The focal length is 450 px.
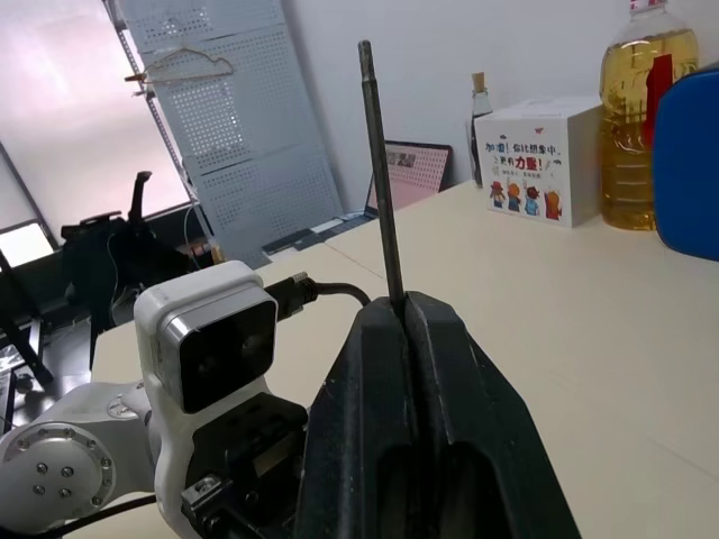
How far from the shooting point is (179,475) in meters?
0.191

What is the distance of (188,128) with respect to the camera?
1513 millimetres

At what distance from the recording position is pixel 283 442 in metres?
0.186

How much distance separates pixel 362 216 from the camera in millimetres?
1374

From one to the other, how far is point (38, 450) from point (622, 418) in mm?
376

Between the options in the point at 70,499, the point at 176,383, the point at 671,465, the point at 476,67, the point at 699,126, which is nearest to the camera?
the point at 176,383

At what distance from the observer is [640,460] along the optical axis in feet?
0.956

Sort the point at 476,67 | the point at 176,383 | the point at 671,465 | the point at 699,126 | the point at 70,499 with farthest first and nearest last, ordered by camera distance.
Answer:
1. the point at 476,67
2. the point at 699,126
3. the point at 671,465
4. the point at 70,499
5. the point at 176,383

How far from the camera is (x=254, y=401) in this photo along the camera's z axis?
204 millimetres

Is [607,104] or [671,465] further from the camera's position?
[607,104]

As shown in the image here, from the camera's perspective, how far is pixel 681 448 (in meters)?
0.292

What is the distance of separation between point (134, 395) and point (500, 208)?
0.627 metres

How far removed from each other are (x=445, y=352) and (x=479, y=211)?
72.3 cm

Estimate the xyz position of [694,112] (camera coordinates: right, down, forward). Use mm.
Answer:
(338, -154, 436)

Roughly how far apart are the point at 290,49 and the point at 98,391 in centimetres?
155.5

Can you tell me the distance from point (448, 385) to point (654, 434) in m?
0.325

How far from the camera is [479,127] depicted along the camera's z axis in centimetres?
71.5

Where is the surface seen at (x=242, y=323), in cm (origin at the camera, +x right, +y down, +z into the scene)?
(-4.5, 2.3, 17.7)

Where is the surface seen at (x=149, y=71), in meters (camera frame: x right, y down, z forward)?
(-0.666, -0.639, 1.423)

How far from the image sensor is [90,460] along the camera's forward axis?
23.2 centimetres

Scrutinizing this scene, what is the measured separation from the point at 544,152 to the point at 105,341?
0.701 metres

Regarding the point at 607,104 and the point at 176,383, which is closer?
the point at 176,383

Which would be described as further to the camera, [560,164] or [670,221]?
[560,164]
